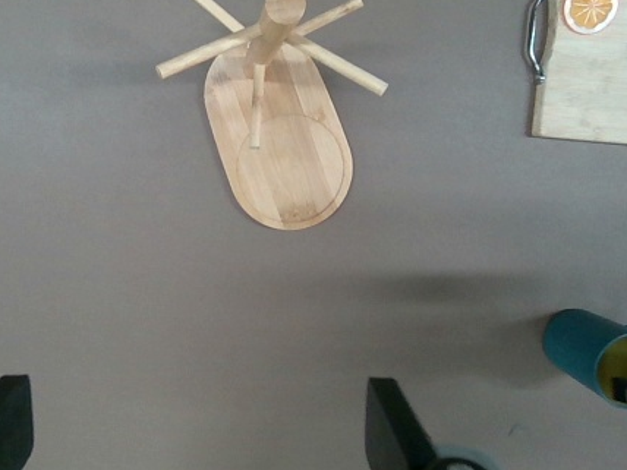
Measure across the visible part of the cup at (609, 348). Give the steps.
Actual size ≈ 7.5 cm
Endpoints: (593, 390), (620, 324)
Size in the image = √((620 - 593)² + (390 - 324)²) = 71 px
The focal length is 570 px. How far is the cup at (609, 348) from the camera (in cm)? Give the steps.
Distance = focal length × actual size / size in the image = 570 × 7.5 / 71 = 60.2 cm
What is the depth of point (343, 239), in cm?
64.7
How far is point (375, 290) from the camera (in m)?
0.65
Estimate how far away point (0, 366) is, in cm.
64.1
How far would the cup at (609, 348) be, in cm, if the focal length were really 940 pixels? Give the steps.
Distance = focal length × actual size / size in the image = 940 × 7.5 / 71 = 99.3 cm
